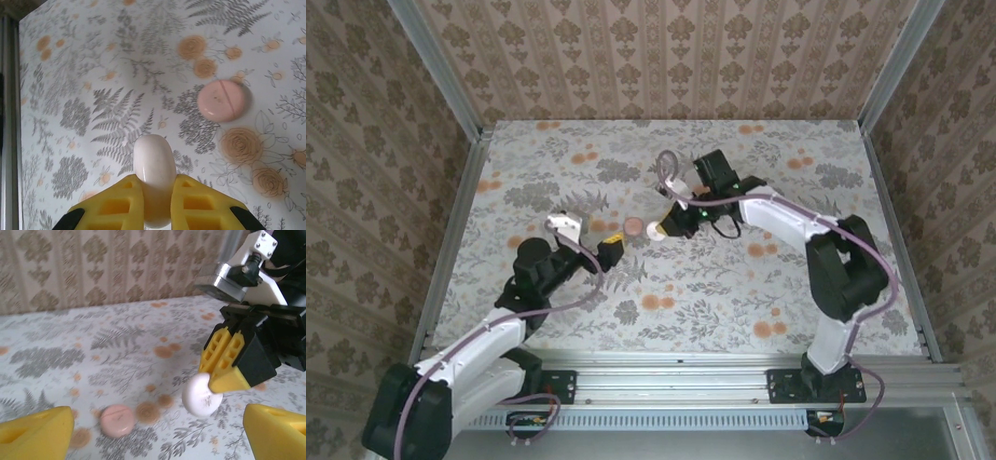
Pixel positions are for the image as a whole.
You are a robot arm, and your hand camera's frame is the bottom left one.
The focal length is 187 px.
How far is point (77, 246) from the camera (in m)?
0.472
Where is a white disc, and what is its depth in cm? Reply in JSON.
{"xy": [201, 395], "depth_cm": 19.4}
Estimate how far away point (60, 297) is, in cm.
51.4
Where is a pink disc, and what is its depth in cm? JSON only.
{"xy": [116, 420], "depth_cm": 26.1}
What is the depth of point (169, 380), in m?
0.374
